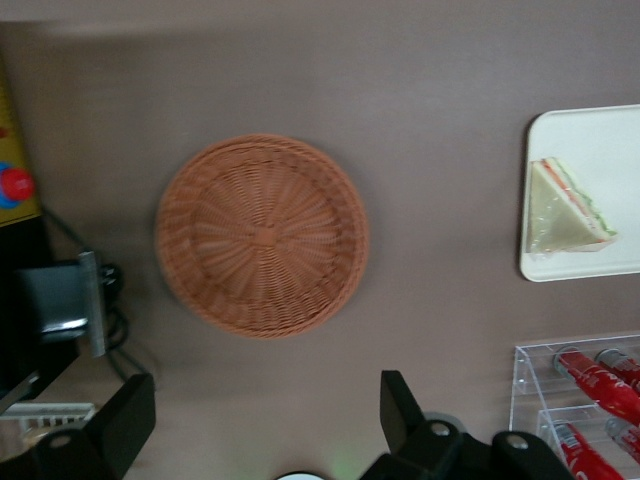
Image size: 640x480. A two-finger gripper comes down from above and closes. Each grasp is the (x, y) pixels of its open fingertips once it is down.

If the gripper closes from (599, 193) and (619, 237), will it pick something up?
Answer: No

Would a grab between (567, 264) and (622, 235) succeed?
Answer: No

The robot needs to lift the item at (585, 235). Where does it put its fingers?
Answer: [[563, 252], [619, 225]]

